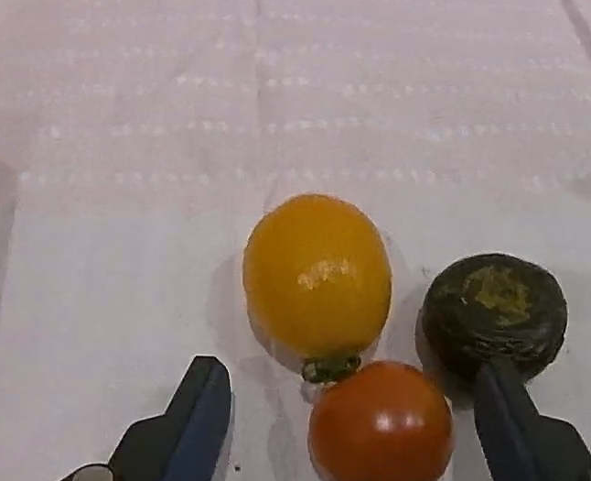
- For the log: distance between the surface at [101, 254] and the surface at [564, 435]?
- 129 mm.
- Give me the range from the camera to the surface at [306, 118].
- 187 mm.
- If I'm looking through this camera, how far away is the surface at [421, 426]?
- 109 mm.
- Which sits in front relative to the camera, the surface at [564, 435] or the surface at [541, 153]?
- The surface at [564, 435].
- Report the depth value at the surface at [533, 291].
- 130 mm.
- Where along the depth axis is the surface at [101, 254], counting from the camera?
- 157 mm.
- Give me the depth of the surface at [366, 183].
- 173 mm.
